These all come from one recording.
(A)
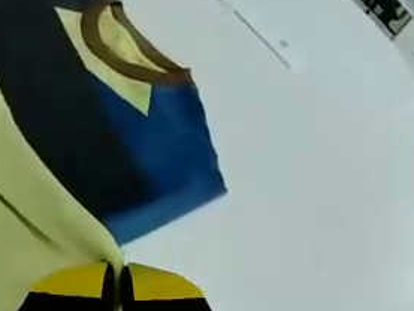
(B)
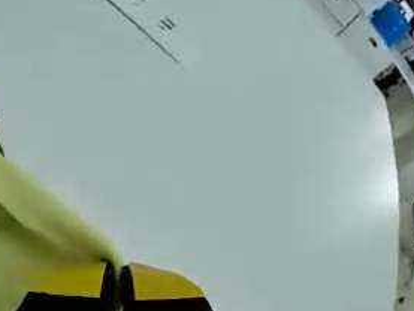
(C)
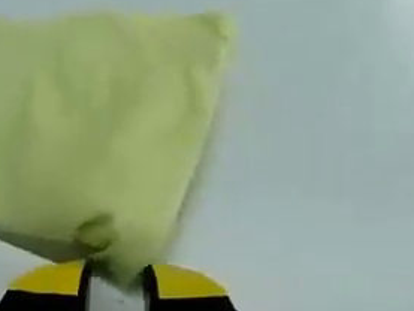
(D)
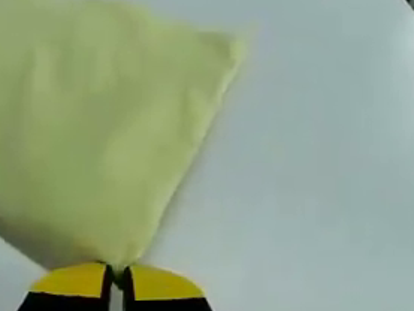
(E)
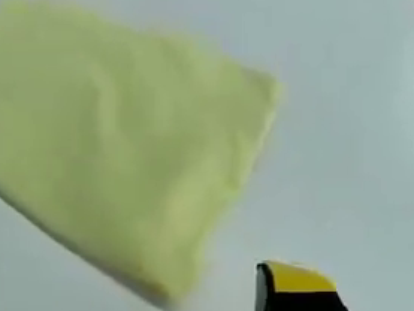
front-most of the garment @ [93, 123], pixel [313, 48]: garment @ [93, 123]
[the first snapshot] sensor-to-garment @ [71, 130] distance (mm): 224
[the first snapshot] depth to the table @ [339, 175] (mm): 355
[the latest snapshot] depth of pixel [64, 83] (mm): 252
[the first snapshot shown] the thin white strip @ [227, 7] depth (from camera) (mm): 423
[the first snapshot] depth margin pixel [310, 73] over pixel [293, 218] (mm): 139
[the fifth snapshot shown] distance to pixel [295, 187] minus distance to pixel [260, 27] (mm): -134
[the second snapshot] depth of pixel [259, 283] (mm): 222
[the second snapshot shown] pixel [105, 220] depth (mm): 169
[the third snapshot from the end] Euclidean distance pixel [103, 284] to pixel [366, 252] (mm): 119
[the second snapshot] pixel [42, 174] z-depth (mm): 155
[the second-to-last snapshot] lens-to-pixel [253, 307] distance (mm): 142
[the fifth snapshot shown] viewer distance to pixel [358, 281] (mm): 198
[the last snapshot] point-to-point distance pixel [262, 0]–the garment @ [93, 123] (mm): 328
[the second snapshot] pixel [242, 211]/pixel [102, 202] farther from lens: pixel [242, 211]
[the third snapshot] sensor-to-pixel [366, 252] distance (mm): 131
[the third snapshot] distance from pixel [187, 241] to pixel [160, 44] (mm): 153
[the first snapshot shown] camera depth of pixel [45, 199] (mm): 175
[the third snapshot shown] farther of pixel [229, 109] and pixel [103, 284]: pixel [229, 109]
